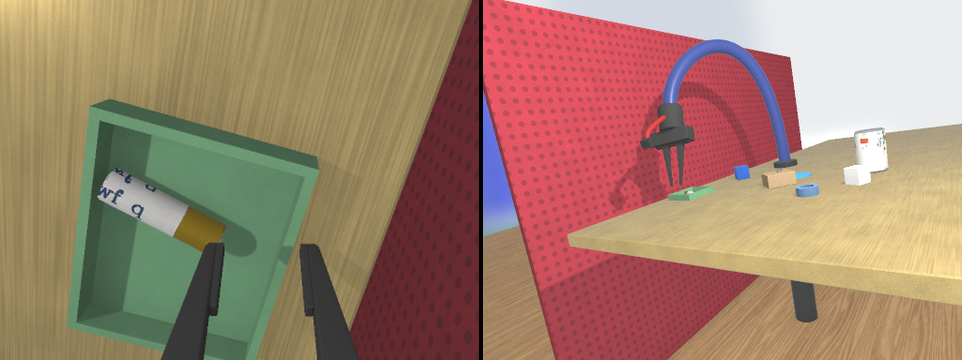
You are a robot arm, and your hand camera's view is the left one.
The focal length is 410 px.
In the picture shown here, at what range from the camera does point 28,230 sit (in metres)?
0.193

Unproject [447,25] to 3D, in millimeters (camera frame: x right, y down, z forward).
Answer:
(74, -55, 143)

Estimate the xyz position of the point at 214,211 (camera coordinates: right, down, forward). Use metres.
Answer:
(-0.010, 0.013, 0.175)

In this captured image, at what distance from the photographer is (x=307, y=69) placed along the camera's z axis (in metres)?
0.154

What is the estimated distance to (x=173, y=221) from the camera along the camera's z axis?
163 millimetres

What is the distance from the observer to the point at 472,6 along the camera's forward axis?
613 millimetres

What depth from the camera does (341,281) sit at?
183 millimetres

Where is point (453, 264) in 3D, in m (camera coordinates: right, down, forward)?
(0.266, 0.105, 0.492)

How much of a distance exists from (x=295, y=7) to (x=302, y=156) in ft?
0.175

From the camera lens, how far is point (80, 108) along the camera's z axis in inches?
6.70

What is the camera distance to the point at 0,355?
0.221 meters

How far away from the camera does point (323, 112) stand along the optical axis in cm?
15.9

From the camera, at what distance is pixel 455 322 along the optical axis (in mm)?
456
